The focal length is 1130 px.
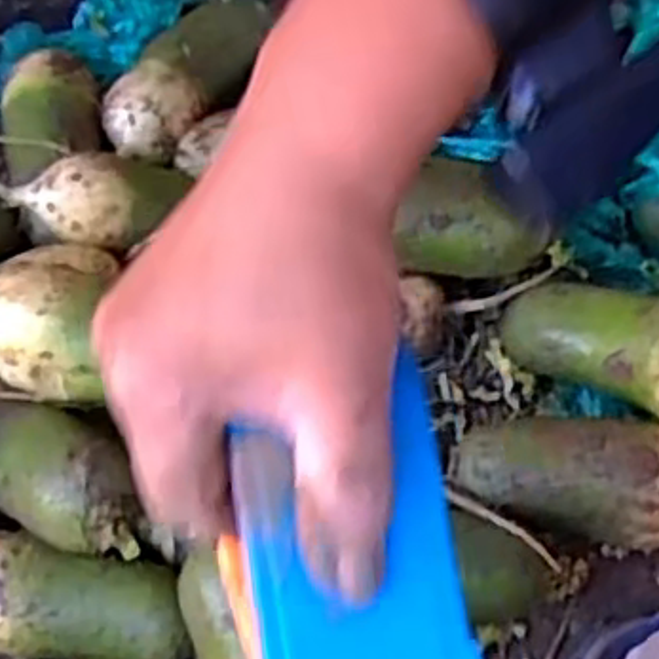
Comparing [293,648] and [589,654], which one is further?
[589,654]

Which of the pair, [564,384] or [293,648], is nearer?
[293,648]

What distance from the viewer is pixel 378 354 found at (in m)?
0.302

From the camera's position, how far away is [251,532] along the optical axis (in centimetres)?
30.4

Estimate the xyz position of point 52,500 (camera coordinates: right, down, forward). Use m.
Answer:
(-0.135, 0.083, 0.543)

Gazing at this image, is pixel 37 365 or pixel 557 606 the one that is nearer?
pixel 37 365

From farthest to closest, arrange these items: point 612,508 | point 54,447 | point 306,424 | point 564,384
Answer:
point 564,384 → point 612,508 → point 54,447 → point 306,424

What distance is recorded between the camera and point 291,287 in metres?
0.293

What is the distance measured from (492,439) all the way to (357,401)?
341 millimetres

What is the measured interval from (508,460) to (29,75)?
0.394 m

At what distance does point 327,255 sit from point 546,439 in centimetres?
35.4

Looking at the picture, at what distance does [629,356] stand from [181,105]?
0.330m

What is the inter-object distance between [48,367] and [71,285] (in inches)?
1.70

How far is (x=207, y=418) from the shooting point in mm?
298

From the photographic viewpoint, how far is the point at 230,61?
776mm

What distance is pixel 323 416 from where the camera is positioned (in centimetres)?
29.3

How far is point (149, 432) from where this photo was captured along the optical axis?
300 mm

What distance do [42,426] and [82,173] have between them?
16.1 cm

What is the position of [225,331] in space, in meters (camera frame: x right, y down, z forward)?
(-0.027, 0.001, 0.290)

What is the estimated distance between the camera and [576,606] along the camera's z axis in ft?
2.078

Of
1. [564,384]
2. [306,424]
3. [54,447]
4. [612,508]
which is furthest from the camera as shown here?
[564,384]

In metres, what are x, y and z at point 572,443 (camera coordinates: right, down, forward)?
(0.132, 0.062, 0.617)

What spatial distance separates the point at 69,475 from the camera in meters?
0.542
